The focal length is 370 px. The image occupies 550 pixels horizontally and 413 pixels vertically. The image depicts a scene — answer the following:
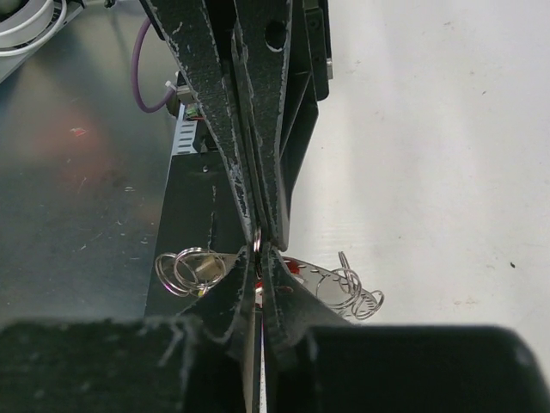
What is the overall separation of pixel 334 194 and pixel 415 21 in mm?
309

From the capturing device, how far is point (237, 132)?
13.9cm

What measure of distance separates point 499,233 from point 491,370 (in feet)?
1.35

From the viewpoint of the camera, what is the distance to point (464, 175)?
420 mm

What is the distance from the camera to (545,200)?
39.5cm

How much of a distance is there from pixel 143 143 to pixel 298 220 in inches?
9.63

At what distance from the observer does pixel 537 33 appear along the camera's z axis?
0.50m

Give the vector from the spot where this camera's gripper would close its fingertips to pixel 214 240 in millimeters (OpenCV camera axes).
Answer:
(-63, 20, 272)

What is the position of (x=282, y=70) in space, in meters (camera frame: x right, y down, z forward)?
(0.002, -0.047, 0.131)

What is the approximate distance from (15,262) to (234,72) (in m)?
0.45

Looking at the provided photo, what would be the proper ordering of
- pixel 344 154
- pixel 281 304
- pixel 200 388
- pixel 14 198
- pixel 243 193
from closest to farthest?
pixel 200 388, pixel 281 304, pixel 243 193, pixel 344 154, pixel 14 198

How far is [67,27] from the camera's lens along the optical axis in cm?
64.7

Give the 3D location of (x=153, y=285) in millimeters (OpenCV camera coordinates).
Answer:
(-135, 87, 406)

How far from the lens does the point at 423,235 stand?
0.39 metres

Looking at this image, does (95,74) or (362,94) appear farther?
(95,74)

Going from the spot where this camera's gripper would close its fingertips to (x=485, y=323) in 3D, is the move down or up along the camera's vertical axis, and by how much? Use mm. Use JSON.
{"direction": "down", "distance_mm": 90}

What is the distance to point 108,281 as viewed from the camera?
41.4cm

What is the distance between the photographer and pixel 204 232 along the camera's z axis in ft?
1.40

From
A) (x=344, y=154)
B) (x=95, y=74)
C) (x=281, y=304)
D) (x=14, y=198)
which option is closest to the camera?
(x=281, y=304)

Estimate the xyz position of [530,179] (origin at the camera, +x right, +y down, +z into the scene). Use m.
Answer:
(0.277, -0.029, 0.408)

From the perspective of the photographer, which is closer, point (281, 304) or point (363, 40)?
point (281, 304)

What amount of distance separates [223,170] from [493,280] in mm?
317

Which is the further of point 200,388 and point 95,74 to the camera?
point 95,74

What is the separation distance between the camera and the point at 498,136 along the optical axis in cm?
43.8

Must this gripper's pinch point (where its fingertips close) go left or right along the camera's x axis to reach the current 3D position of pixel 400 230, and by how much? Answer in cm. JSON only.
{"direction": "right", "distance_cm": 13.9}

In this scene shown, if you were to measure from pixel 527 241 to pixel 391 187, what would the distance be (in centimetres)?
14.2

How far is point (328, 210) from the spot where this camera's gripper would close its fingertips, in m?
0.28
